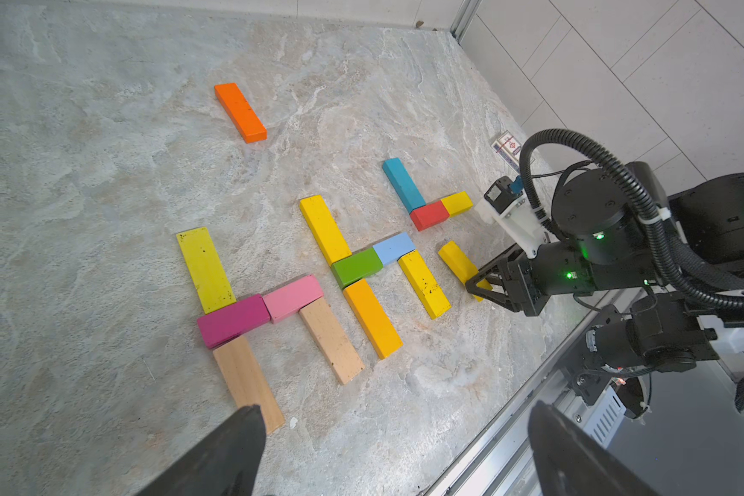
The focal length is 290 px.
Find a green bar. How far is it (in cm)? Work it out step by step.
Position in the image: (360, 265)
Opposite edges: (336, 277), (378, 256)
Span in the image = √((378 − 336)² + (277 − 256)²) = 47 px
Actual span ≈ 6.0 cm
Depth = focal length × actual span ÷ span in the image = 290 × 6.0 ÷ 47 = 37.0 cm
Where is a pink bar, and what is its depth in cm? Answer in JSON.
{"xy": [294, 295], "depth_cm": 31.6}
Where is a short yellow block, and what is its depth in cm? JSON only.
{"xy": [420, 276], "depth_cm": 38.8}
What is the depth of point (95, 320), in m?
0.248
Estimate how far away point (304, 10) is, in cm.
53.9
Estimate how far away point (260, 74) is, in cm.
44.2
